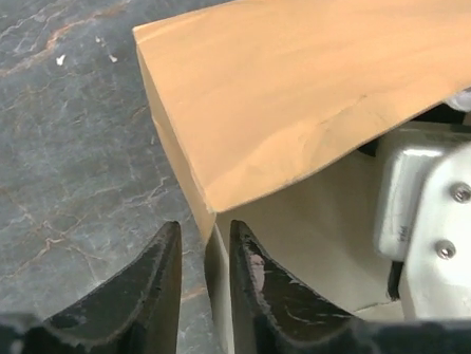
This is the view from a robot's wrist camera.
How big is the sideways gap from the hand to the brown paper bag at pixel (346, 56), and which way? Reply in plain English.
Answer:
That's 4.9 cm to the right.
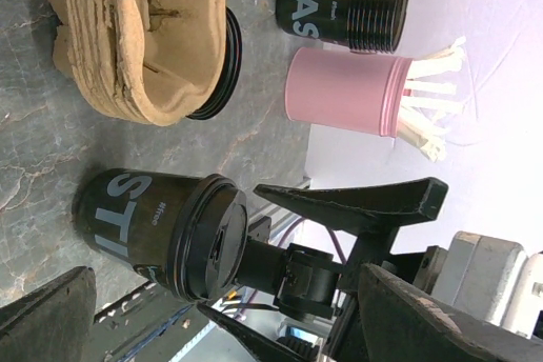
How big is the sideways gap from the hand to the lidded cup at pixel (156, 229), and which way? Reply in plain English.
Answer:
That's 4.4 cm to the left.
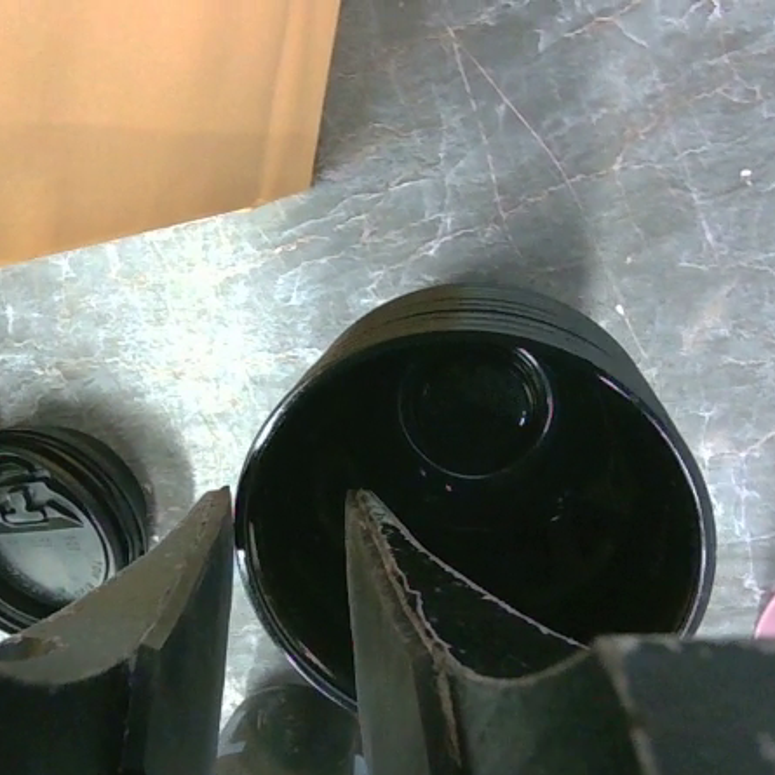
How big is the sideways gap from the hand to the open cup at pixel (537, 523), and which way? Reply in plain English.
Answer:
That's 6.4 cm to the right.
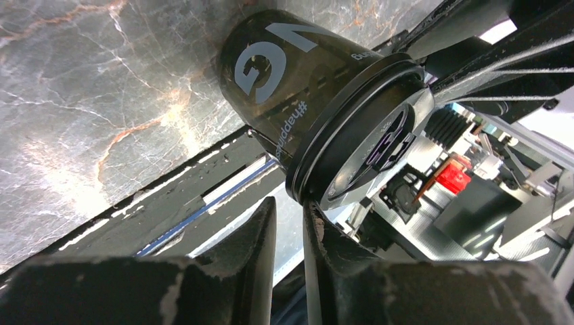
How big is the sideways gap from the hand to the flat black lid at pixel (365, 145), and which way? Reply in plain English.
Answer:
That's 3.2 cm to the right.
